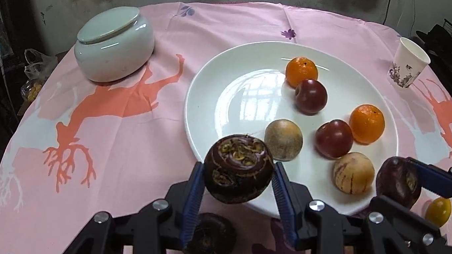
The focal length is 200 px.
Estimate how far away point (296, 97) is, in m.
0.231
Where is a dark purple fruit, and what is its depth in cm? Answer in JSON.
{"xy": [237, 167], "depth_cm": 10.6}
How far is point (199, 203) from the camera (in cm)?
9.7
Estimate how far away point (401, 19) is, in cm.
81.5
